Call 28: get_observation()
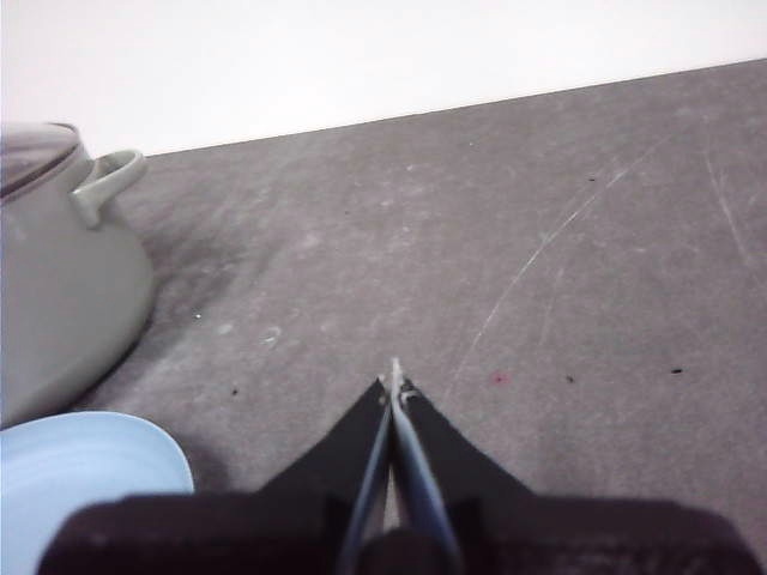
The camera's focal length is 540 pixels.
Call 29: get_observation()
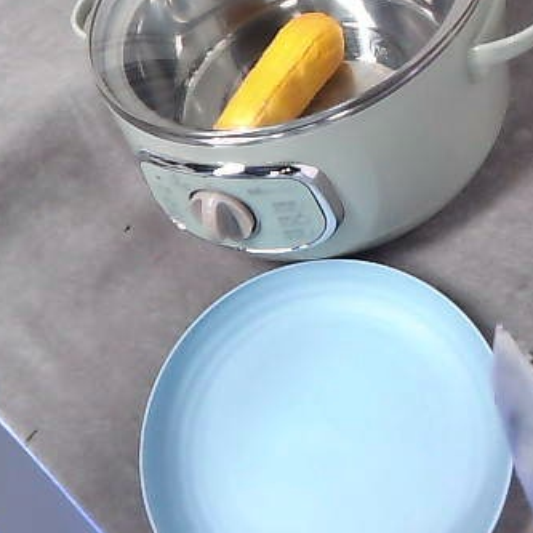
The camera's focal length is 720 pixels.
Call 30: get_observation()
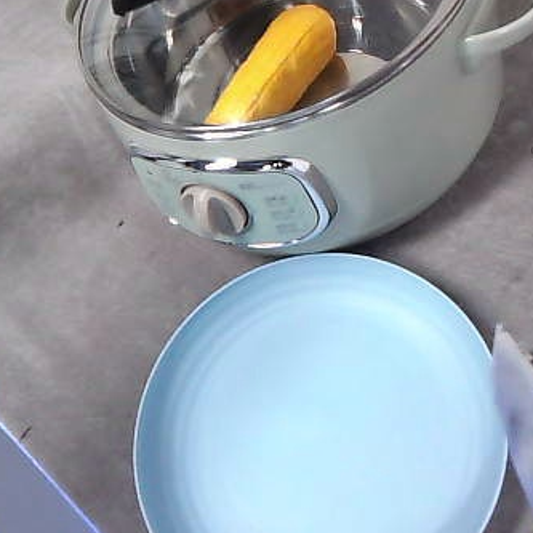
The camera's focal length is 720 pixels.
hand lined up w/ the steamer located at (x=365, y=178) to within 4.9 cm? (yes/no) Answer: No
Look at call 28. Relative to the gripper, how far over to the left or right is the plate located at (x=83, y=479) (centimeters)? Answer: Should be 16 cm to the left.
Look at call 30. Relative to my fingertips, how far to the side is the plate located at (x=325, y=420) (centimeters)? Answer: Close to 4 cm to the right.
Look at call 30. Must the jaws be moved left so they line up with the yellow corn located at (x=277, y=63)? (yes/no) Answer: No
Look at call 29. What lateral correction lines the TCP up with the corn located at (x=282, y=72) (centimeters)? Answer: About 2 cm to the right, I think.
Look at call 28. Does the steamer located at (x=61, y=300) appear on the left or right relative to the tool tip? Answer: From what I can see, left.
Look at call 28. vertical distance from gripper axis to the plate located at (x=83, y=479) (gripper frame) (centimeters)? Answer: Moving 12 cm down aligns it.
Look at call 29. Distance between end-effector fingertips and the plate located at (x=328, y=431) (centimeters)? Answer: I estimate 28 cm.
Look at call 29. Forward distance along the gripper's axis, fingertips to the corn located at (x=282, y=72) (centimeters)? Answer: About 34 cm, forward only.
